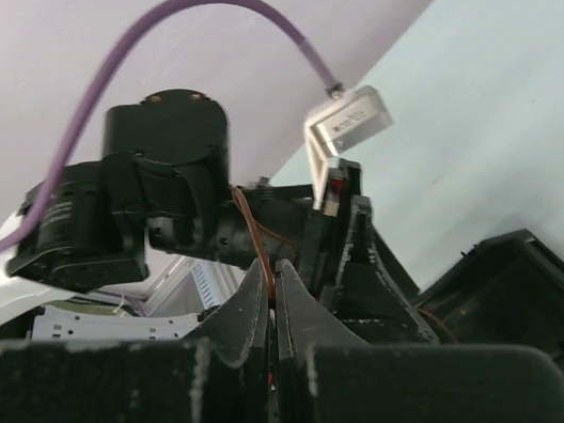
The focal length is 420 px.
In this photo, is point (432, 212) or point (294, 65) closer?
point (432, 212)

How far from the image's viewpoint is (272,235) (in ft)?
0.876

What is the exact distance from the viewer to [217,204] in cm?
24.8

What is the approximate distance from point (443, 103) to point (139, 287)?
2.257 feet

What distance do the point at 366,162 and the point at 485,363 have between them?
24.91 inches

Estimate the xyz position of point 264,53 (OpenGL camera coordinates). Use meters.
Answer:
(-0.028, 0.251, -0.668)

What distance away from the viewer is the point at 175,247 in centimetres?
27.5

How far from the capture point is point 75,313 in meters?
0.467

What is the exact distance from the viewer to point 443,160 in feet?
1.859

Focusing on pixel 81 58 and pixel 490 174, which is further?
pixel 81 58

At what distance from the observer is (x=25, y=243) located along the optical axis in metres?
0.273

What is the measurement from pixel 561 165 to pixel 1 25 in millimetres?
688

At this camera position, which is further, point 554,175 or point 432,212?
point 432,212

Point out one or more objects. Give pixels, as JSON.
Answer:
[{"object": "thin brown-orange cable", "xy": [252, 226]}]

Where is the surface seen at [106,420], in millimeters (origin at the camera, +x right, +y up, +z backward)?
(-13, -15, -30)

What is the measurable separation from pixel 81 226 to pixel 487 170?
1.542ft

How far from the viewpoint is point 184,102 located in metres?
0.228

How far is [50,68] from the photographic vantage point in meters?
0.564
